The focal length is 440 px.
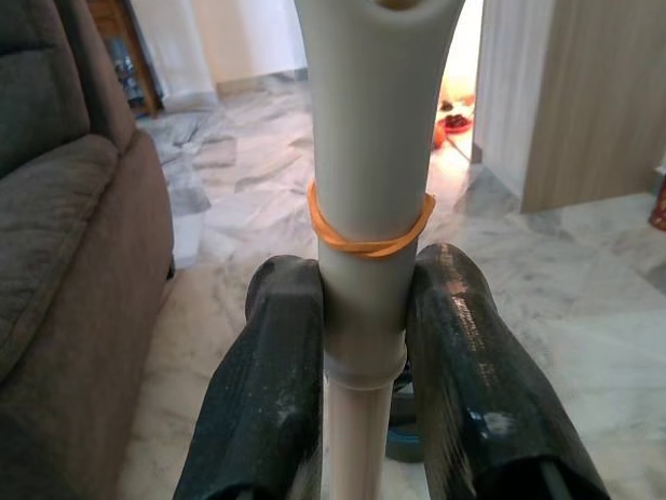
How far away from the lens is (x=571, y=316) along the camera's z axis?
1.050 metres

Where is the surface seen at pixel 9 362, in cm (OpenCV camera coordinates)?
(-36.8, 12.8, 50.0)

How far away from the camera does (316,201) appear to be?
0.082 metres

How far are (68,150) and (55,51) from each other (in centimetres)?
19.9

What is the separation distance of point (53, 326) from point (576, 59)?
1278 millimetres

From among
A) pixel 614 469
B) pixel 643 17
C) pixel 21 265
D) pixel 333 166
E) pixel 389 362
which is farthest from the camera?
pixel 643 17

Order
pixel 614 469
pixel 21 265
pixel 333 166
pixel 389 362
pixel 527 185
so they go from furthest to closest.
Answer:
pixel 527 185 > pixel 614 469 > pixel 21 265 > pixel 389 362 > pixel 333 166

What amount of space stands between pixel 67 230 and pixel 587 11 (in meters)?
1.217

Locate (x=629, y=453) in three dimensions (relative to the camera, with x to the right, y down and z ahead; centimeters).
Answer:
(54.8, 37.5, 81.3)

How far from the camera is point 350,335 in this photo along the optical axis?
3.54 inches

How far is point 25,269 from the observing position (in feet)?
1.887

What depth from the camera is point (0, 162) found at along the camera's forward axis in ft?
2.837

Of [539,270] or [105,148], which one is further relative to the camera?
[539,270]

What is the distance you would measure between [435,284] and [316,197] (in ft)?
0.093

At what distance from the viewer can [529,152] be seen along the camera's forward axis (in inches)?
50.64

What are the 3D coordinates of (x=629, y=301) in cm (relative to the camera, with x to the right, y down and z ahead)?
(72.2, 12.6, 106.6)

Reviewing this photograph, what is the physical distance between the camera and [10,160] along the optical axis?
868 millimetres

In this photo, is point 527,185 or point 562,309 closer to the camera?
point 562,309

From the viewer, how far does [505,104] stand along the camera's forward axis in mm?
1381

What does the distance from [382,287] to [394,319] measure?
1.2cm

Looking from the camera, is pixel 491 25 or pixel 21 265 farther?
pixel 491 25

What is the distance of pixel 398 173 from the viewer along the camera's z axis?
72 mm

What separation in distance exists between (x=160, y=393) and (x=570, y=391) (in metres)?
0.896
